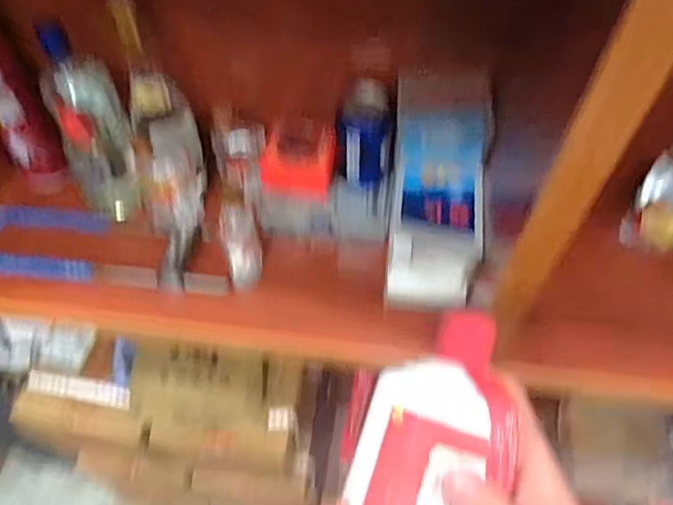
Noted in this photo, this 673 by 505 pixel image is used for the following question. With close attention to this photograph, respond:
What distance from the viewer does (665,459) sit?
961 mm

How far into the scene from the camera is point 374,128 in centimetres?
59.8

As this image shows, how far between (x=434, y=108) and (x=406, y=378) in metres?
0.354

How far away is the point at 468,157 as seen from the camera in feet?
1.903

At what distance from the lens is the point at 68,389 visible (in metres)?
0.938

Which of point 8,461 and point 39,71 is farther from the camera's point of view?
point 8,461

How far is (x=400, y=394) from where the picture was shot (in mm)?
295

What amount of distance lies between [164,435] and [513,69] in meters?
0.736

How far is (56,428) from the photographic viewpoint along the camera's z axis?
0.942 m

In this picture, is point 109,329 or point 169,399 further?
point 109,329

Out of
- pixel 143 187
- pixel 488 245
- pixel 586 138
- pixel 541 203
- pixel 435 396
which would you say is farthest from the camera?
pixel 143 187

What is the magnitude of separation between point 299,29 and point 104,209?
341 millimetres

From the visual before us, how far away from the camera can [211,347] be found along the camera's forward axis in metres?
0.904

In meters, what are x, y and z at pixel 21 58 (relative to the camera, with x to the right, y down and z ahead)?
(-0.345, -0.212, 0.606)

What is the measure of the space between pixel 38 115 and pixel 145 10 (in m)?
0.196

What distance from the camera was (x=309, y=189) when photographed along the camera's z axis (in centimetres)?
66.4

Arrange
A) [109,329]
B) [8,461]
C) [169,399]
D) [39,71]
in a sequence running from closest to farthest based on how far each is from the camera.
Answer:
[39,71] → [169,399] → [109,329] → [8,461]

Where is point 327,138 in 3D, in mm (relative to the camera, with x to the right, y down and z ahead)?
(-11, -138, 668)

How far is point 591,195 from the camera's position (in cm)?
35.8

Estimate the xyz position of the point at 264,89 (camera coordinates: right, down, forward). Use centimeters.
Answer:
(-8.7, -19.6, 66.4)

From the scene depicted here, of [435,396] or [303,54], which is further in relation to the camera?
[303,54]

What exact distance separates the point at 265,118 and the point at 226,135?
52 millimetres

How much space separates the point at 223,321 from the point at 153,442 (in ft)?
0.720
